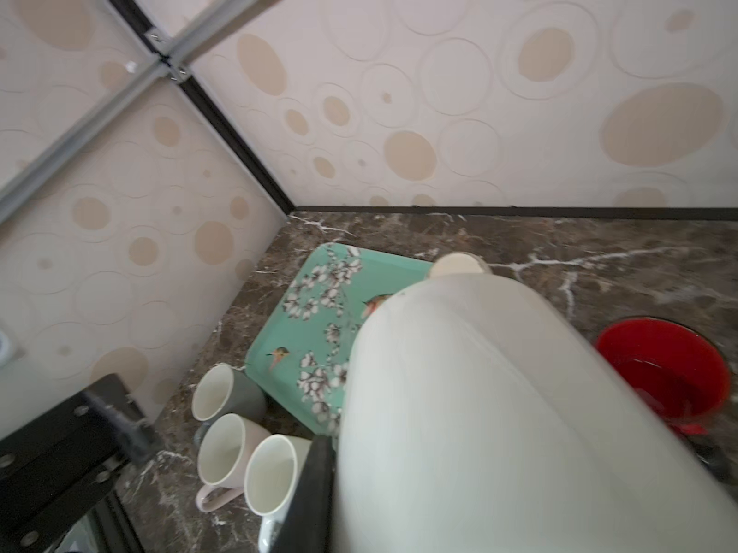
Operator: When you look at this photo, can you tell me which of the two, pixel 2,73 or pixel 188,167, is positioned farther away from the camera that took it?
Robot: pixel 188,167
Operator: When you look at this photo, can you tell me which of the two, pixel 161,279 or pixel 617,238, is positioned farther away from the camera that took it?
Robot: pixel 161,279
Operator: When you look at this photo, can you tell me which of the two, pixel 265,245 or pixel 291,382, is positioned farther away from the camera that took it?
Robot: pixel 265,245
